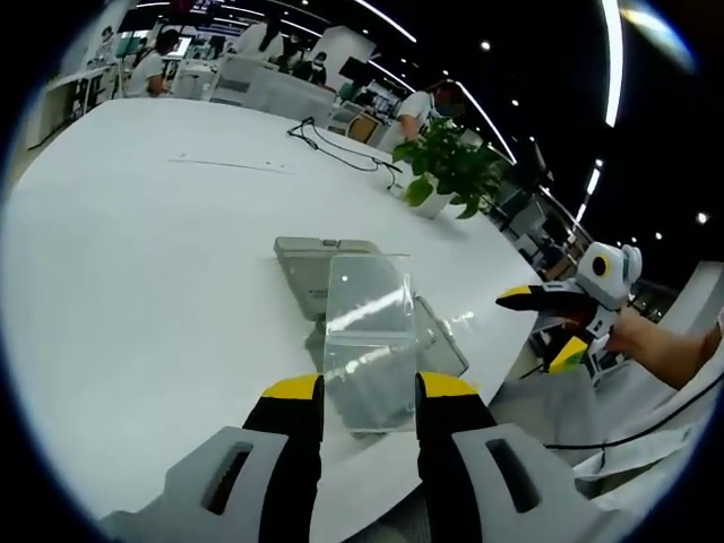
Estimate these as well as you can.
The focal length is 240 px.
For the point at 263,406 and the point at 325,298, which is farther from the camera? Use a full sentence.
Between the point at 325,298 and the point at 263,406, the one that lies farther from the camera is the point at 325,298.

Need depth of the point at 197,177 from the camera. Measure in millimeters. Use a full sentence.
From the viewpoint of this photo, the point at 197,177 is 301 mm away.

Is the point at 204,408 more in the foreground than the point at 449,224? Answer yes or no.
yes

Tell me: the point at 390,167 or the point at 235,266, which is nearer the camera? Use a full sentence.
From the camera's viewpoint, the closer of the point at 390,167 and the point at 235,266 is the point at 235,266.

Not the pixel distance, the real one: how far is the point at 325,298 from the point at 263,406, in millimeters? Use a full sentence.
The straight-line distance between the point at 325,298 and the point at 263,406 is 172 mm.

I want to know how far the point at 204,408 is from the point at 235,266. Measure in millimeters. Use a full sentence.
The distance of the point at 204,408 from the point at 235,266 is about 160 mm.

